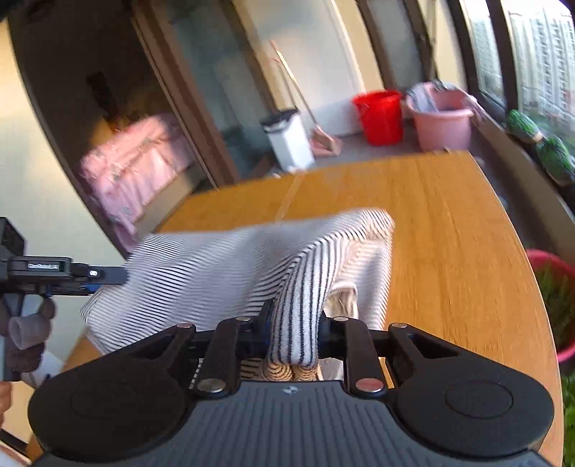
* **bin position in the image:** 288,144
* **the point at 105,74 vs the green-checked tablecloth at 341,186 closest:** not in the image
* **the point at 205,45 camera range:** 1.51 m
